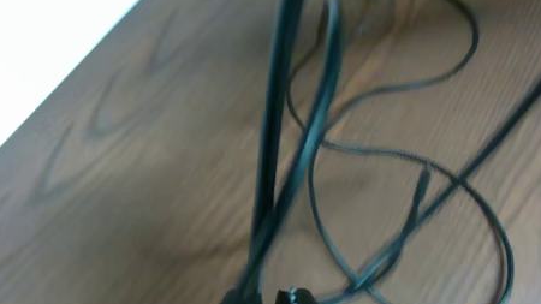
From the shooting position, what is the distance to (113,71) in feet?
1.633

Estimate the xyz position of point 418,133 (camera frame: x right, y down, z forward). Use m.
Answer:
(0.145, -0.017, 0.383)

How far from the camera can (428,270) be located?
319 mm

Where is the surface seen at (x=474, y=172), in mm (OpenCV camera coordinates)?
(185, 19, 354)

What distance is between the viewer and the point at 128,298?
35.0 centimetres

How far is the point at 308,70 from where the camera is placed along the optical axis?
0.444m

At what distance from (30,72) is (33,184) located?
136 millimetres

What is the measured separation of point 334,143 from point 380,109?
6.0 centimetres

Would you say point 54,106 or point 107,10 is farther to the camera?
point 107,10

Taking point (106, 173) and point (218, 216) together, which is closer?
point (218, 216)

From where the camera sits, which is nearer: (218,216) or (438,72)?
(218,216)

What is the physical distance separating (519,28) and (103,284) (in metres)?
0.501

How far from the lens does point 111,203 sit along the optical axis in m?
0.404

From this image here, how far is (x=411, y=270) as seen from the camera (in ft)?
1.054

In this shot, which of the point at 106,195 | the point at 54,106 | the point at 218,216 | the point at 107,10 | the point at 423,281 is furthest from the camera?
the point at 107,10

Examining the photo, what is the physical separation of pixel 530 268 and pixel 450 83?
0.192 metres

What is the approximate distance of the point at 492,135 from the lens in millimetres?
369

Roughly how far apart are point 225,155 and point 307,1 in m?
0.232

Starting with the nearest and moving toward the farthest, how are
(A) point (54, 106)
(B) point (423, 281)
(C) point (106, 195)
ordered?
(B) point (423, 281) → (C) point (106, 195) → (A) point (54, 106)

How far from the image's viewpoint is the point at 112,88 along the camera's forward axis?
48.4 centimetres

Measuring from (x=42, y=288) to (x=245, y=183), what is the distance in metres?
0.223

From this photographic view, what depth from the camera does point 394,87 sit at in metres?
0.415

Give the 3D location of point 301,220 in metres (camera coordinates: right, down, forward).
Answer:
(0.028, 0.064, 0.360)
